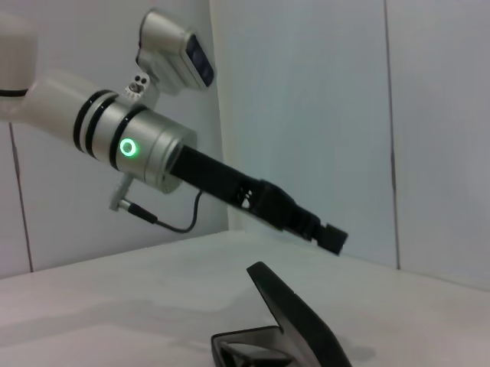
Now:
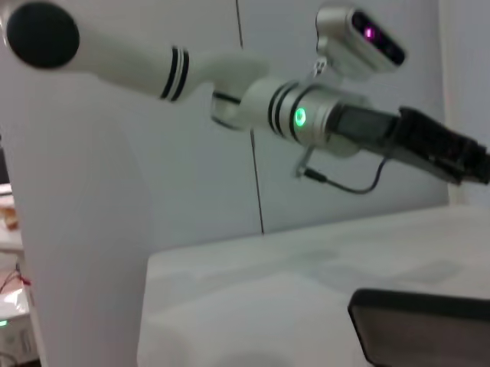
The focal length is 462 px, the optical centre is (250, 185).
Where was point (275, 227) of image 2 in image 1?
[46, 263]
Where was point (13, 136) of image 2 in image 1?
out of view
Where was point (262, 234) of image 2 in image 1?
[32, 272]
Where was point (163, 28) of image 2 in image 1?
out of view
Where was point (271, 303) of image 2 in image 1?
[13, 355]
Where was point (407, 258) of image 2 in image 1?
[176, 287]
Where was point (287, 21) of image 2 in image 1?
[56, 41]
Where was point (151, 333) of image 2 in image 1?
out of view
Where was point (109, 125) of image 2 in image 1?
out of view
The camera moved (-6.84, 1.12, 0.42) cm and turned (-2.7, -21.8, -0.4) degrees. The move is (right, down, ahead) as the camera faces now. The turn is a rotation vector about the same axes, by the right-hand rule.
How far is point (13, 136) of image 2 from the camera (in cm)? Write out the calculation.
In image 1: out of view, so can't triangulate
Depth by eye: about 71.4 cm
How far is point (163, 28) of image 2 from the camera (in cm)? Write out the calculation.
In image 1: out of view, so can't triangulate
Depth by eye: about 71.8 cm
